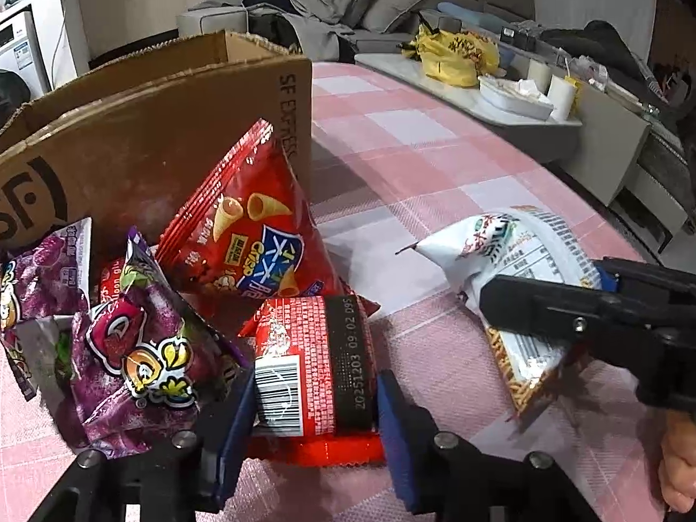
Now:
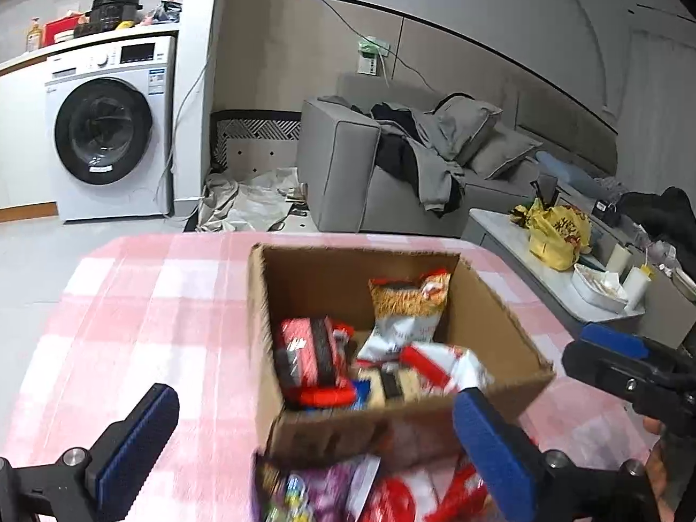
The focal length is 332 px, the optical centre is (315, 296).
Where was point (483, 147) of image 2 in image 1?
[372, 5]
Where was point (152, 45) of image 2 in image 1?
[10, 27]
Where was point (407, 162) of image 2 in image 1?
[284, 33]
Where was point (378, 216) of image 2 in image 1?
hidden
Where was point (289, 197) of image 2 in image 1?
hidden
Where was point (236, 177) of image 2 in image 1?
hidden
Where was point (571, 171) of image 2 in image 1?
[481, 16]
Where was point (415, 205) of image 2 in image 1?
hidden
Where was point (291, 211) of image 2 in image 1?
hidden
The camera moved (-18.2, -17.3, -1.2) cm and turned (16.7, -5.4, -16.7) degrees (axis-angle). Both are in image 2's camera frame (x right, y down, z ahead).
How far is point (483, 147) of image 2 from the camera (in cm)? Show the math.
Same point in image 1: (372, 5)
Lens distortion: too large to triangulate
Depth: about 200.3 cm
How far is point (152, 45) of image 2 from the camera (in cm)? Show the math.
Same point in image 1: (10, 27)
Lens distortion: too large to triangulate
Depth: about 107.6 cm
